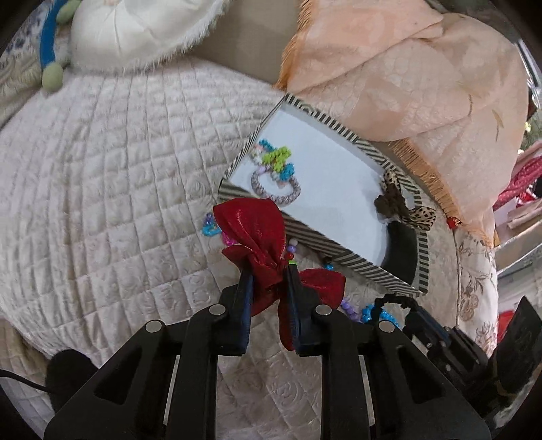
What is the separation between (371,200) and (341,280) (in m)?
0.221

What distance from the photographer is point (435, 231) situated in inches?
15.32

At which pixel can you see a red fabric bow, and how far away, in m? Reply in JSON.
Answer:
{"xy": [257, 230], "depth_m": 0.136}

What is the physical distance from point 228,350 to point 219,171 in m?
0.208

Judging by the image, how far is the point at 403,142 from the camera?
1.194 feet

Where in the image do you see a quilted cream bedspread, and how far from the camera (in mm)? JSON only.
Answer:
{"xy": [119, 169], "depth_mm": 190}

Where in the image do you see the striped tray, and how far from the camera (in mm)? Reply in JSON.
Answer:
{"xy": [339, 130], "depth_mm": 327}

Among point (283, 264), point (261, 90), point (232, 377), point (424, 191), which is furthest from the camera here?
point (424, 191)

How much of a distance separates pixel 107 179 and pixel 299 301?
23.1cm

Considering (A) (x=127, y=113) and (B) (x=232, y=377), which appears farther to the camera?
(A) (x=127, y=113)

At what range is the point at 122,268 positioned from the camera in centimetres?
15.4

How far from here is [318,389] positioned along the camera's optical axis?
168 mm

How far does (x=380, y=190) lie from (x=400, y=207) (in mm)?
63

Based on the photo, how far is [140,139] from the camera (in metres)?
0.214

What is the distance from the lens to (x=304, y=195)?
26.2 cm

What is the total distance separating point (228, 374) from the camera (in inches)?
5.91

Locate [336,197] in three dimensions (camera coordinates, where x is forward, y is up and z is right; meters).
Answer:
(0.285, 0.036, 0.097)

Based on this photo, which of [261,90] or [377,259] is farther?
[261,90]

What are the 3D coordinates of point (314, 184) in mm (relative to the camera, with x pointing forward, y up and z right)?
(277, 51, 63)

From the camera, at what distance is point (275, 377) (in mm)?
162
